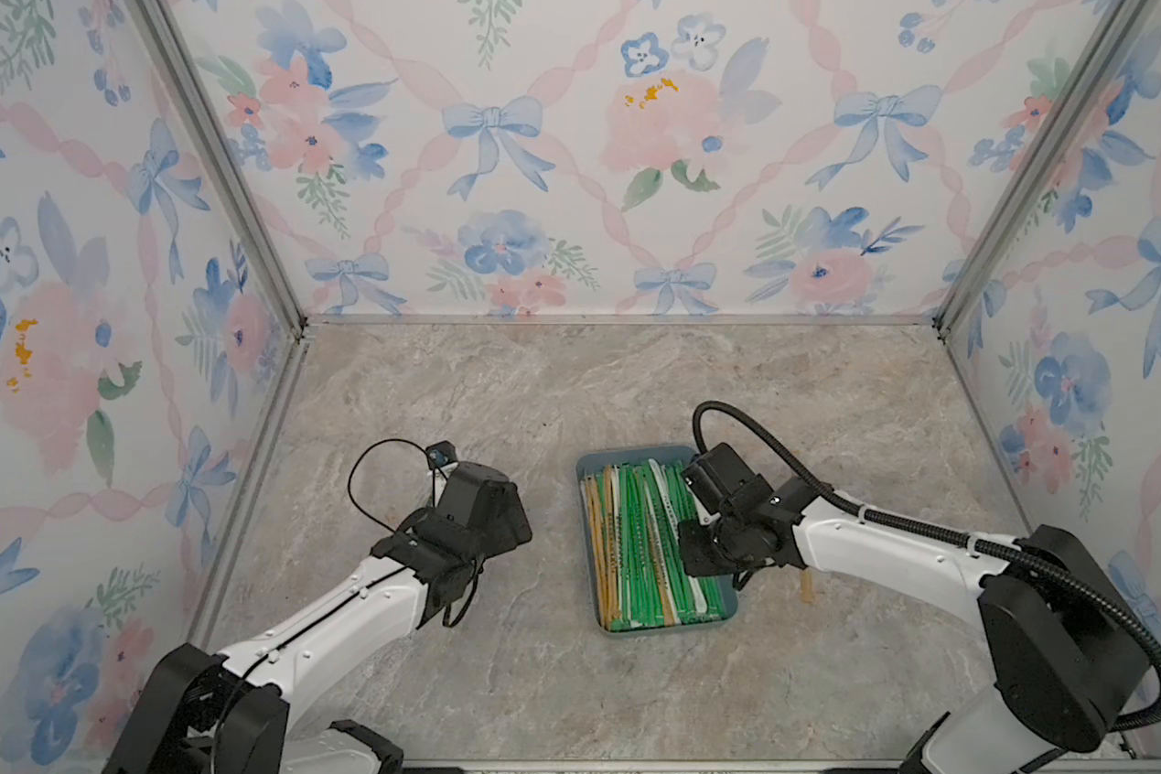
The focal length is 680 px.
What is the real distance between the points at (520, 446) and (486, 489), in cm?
37.5
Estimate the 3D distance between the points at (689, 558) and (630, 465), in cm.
24.2
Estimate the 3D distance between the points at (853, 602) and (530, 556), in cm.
43.8
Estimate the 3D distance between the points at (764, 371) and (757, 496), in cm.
49.0
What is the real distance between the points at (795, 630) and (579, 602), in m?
0.283
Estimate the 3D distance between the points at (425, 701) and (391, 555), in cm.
30.9
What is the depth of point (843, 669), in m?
0.858
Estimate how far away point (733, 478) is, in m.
0.720
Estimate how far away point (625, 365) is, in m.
1.174
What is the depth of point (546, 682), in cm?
84.7
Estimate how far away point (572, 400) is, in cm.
113.1
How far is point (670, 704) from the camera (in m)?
0.832
